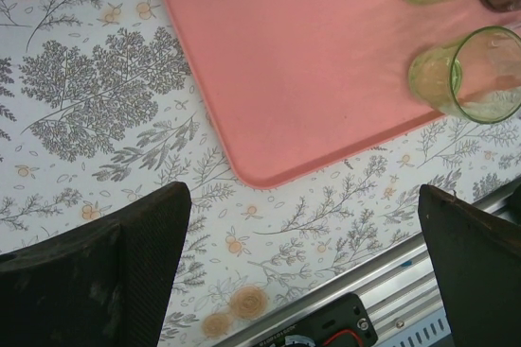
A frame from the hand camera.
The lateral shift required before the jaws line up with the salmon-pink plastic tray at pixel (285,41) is 2 centimetres to the left.
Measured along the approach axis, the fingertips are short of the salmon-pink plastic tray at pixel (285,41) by 23 centimetres.
